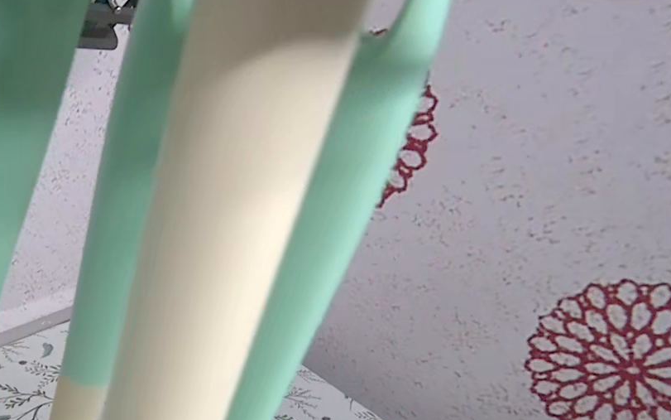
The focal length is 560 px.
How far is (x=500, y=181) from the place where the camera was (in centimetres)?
69.0

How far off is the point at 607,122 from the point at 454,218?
0.489 feet

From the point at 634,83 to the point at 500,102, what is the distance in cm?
10.1

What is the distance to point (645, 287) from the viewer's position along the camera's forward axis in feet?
2.163

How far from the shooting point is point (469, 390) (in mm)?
730

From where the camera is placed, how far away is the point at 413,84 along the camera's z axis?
0.093 m

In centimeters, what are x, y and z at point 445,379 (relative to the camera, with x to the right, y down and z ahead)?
(12.1, 19.2, 73.8)

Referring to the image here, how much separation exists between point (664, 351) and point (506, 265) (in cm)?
14.6

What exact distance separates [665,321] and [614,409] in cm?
9.6

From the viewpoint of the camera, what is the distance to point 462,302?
719 mm

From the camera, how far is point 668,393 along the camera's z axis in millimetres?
665

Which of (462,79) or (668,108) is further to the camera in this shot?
(462,79)

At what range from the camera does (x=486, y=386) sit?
2.375ft

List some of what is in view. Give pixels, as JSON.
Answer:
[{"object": "pole", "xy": [227, 224]}]

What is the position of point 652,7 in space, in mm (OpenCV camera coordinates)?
(247, -155, 632)

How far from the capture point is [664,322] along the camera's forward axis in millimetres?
658
